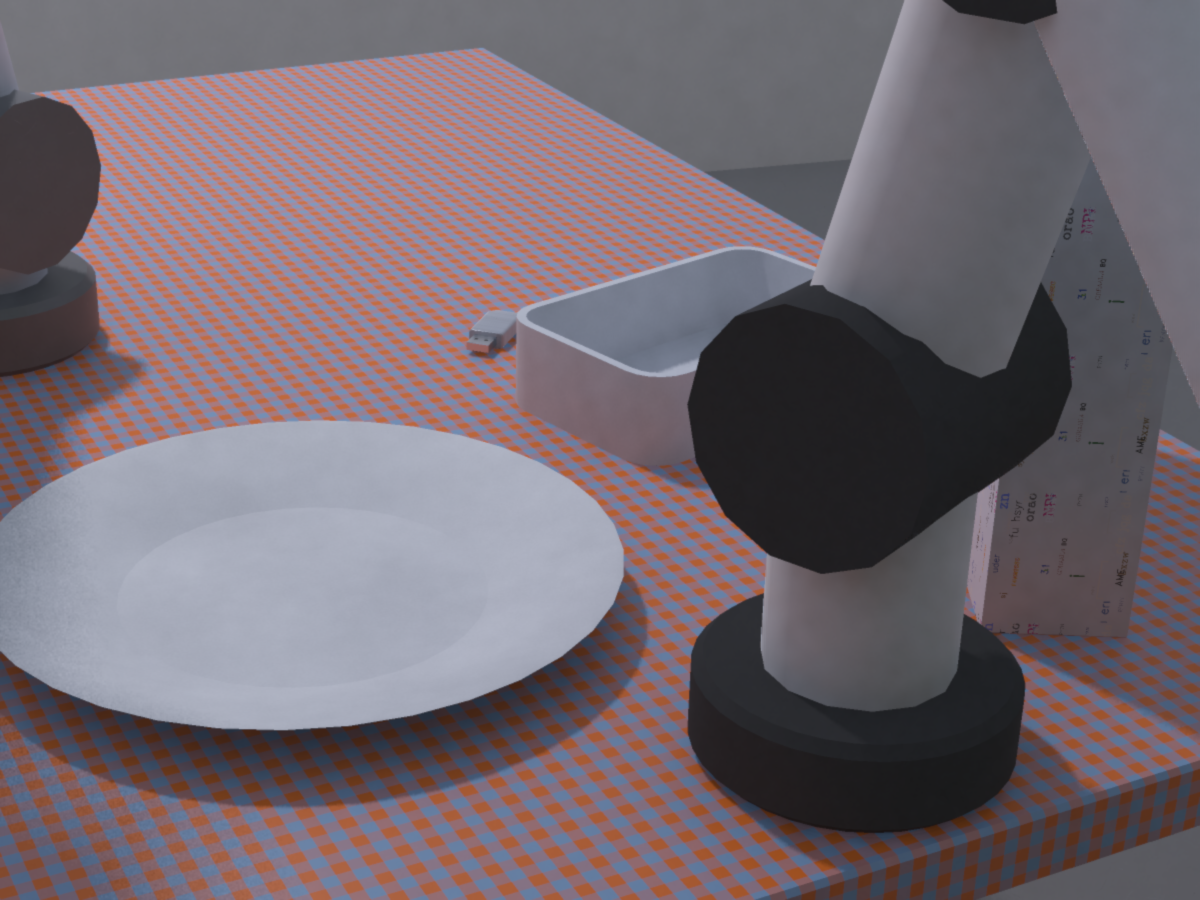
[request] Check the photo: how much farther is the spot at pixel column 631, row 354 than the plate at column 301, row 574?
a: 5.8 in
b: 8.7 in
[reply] b: 8.7 in
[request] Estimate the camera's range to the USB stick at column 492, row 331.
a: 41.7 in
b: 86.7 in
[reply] a: 41.7 in
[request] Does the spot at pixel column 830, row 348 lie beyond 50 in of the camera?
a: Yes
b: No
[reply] b: No
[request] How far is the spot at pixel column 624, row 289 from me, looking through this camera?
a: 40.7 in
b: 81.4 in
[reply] a: 40.7 in
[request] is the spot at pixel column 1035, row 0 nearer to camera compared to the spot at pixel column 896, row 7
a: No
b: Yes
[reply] b: Yes
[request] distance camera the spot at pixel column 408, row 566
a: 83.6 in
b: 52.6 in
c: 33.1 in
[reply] c: 33.1 in
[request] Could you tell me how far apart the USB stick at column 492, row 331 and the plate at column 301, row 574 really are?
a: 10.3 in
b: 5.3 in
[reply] a: 10.3 in
